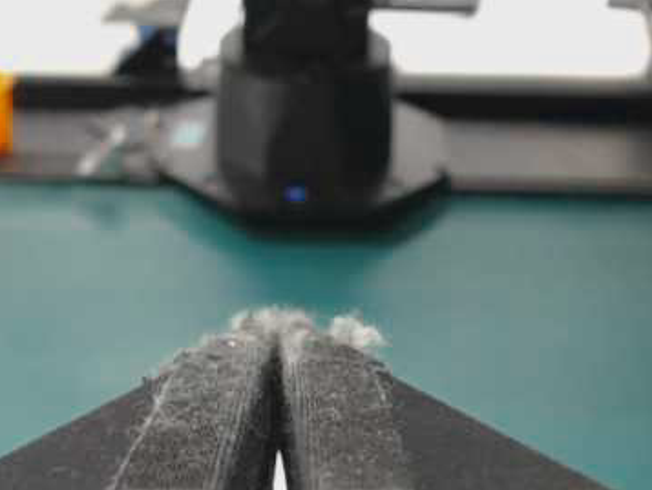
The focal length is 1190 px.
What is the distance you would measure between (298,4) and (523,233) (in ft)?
0.69

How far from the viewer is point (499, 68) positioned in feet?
3.53

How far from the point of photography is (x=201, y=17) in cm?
108.9

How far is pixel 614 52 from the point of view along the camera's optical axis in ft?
3.72

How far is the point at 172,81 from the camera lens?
96.7cm

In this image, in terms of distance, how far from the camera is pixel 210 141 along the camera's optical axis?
86.3cm

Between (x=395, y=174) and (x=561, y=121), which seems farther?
(x=561, y=121)

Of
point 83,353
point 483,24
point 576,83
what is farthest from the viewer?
point 483,24

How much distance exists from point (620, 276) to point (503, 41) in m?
0.45

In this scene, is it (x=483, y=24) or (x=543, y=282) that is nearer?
(x=543, y=282)

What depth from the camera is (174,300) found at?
69.7 centimetres

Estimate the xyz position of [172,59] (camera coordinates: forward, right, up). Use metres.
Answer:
(1.022, -0.131, 0.158)

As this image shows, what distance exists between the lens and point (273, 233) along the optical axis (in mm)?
776

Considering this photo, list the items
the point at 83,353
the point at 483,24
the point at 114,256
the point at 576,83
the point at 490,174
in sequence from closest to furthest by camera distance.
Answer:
the point at 83,353 < the point at 114,256 < the point at 490,174 < the point at 576,83 < the point at 483,24

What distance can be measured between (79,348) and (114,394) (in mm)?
47

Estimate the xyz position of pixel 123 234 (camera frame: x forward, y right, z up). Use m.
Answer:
(0.763, -0.131, 0.006)

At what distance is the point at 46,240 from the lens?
751mm

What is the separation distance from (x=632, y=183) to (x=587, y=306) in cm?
17.1

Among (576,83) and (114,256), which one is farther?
(576,83)

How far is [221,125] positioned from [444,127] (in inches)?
8.06

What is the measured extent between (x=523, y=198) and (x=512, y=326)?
16.9 cm

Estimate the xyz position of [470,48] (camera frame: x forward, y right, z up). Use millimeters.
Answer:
(1117, 134, 182)

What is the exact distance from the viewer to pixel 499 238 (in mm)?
785
